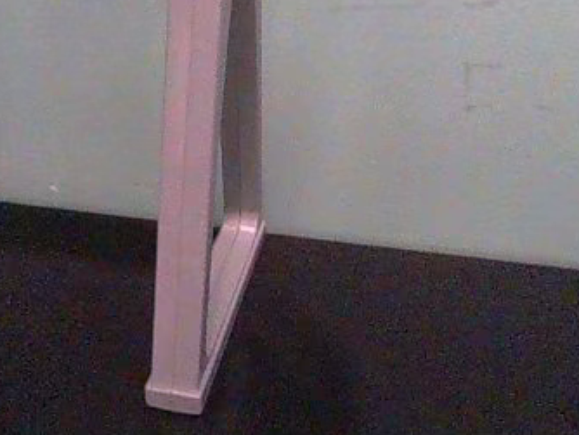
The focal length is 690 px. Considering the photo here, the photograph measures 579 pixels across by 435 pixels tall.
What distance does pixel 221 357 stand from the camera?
321 mm

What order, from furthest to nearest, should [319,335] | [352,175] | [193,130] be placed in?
[352,175], [319,335], [193,130]

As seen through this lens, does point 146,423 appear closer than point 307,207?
Yes

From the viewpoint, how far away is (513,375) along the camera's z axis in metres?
0.331

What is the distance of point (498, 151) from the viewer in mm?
409

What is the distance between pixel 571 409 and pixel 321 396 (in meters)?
0.109

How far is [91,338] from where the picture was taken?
0.328 metres

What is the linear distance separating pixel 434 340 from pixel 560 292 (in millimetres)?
96

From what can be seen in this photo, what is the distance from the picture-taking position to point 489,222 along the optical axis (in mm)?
427

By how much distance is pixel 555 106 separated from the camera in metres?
0.396

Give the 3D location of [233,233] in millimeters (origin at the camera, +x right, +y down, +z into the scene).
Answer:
(-33, 9, 399)

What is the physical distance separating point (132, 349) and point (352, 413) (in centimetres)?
10.9

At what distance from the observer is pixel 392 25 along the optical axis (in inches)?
15.20

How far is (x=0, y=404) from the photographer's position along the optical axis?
282 mm

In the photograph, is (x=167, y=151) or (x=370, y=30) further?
(x=370, y=30)

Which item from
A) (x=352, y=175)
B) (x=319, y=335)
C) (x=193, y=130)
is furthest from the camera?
(x=352, y=175)

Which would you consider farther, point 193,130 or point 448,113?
point 448,113

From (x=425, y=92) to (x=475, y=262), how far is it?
0.343 ft

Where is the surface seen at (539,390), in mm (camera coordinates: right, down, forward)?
(113, 79, 323)

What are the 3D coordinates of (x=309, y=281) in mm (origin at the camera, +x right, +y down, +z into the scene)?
(10, 37, 390)

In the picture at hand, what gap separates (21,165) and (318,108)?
0.206m

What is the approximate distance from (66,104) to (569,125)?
297 mm

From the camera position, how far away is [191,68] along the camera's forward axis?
10.05 inches
